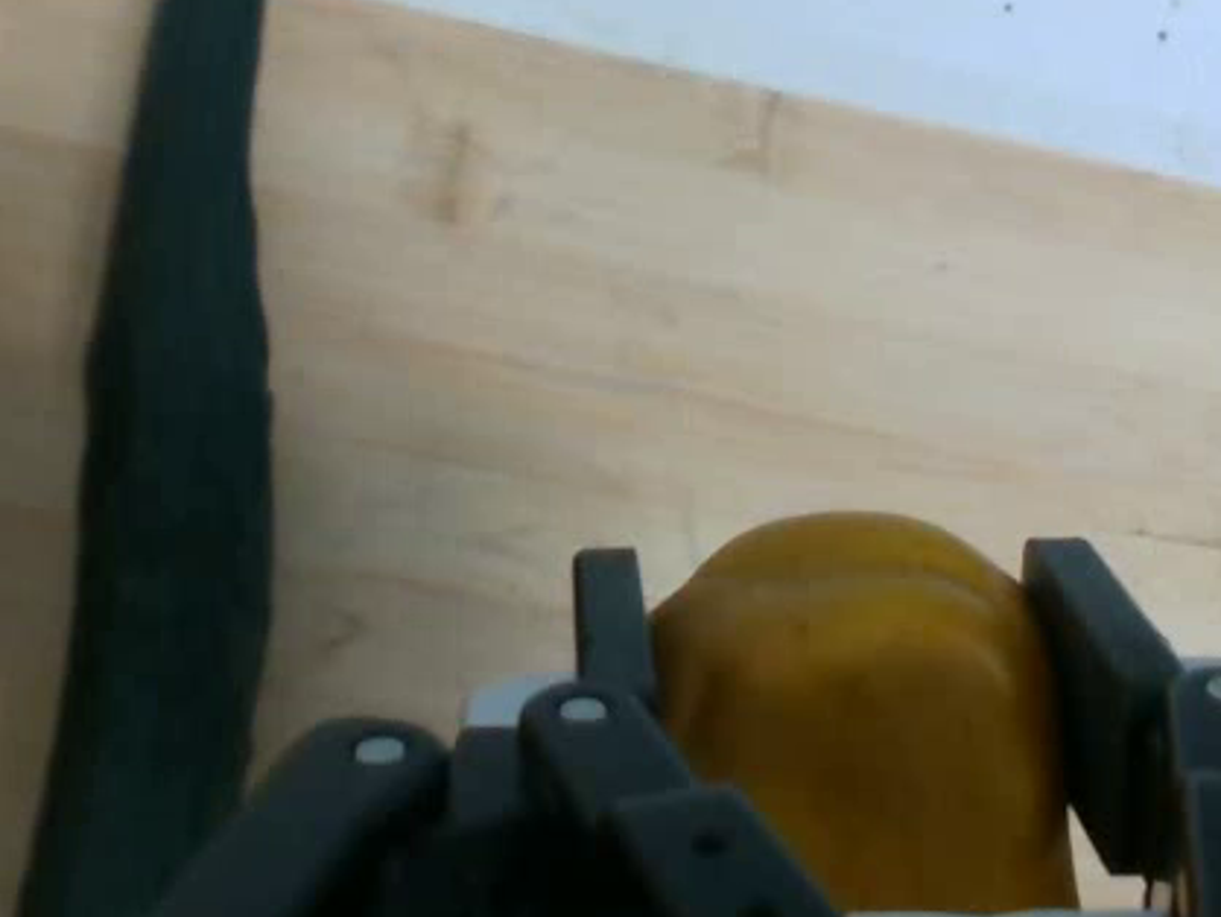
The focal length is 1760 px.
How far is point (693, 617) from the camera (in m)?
0.18
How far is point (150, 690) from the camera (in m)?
0.31
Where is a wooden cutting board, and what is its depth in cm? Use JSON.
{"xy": [597, 299], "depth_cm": 36.0}
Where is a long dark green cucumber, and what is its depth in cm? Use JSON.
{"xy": [170, 620], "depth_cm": 31.8}
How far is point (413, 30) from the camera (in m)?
0.37
